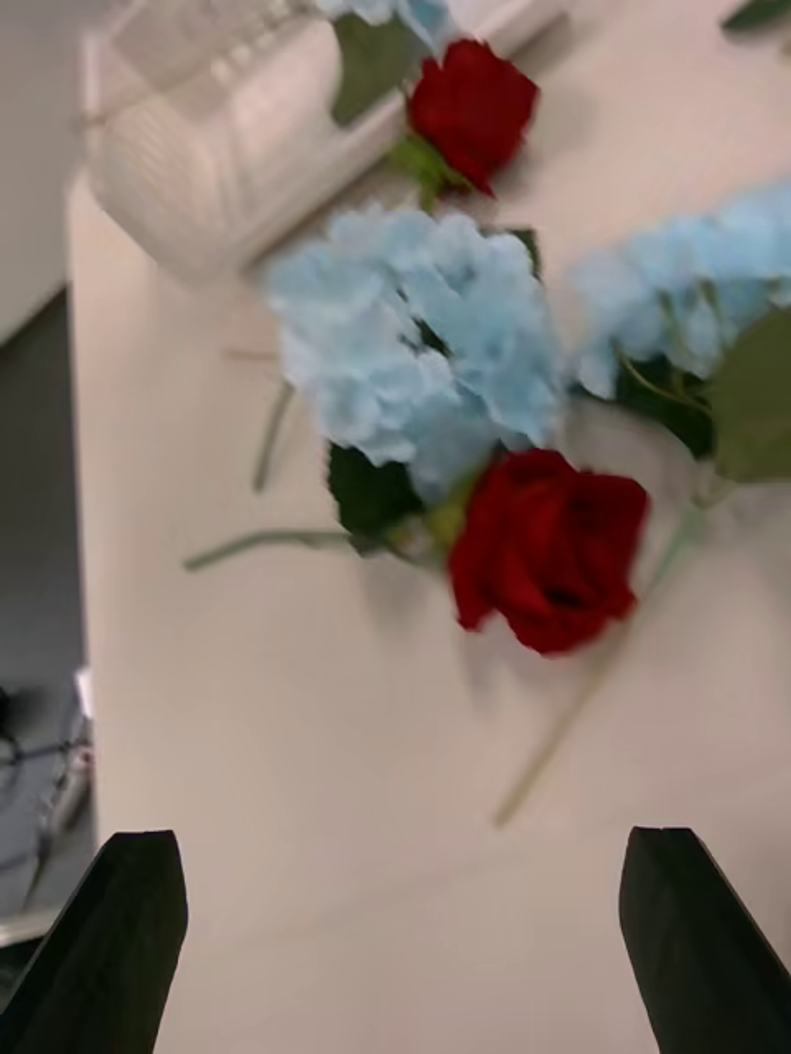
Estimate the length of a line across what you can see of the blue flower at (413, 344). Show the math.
Physical size ~ 12.4 cm
Endpoints: (309, 399), (535, 280)
Size in the image = sqrt((535 - 309)**2 + (399 - 280)**2) = 255 px
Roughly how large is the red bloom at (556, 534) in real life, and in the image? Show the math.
Physical size ~ 7.5 cm
Endpoints: (522, 641), (577, 472)
Size in the image = sqrt((577 - 522)**2 + (641 - 472)**2) = 178 px
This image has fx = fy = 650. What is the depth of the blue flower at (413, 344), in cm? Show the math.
Distance = focal length * physical size / size in the image = 650 * 12.4 / 255 = 31.6 cm
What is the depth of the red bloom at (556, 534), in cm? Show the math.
Distance = focal length * physical size / size in the image = 650 * 7.5 / 178 = 27.4 cm
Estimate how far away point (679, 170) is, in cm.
35.1
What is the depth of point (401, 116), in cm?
43.9
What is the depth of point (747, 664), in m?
0.26
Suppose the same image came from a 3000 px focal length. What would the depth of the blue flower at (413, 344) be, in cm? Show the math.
Distance = focal length * physical size / size in the image = 3000 * 12.4 / 255 = 145.9 cm
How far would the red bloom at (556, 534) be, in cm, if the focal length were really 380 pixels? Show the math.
Distance = focal length * physical size / size in the image = 380 * 7.5 / 178 = 16.0 cm
